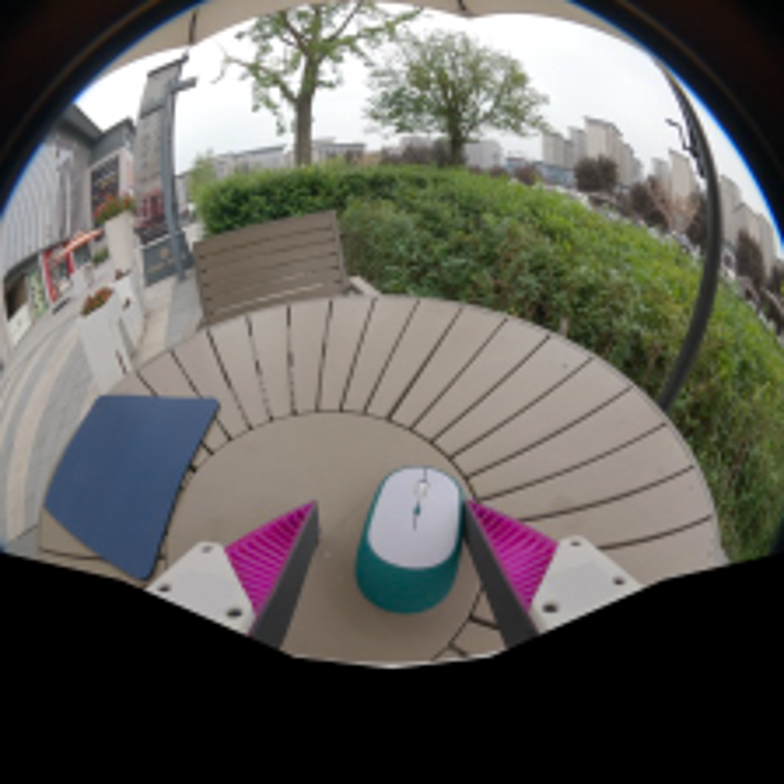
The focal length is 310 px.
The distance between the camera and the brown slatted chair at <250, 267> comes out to 79.6 cm.
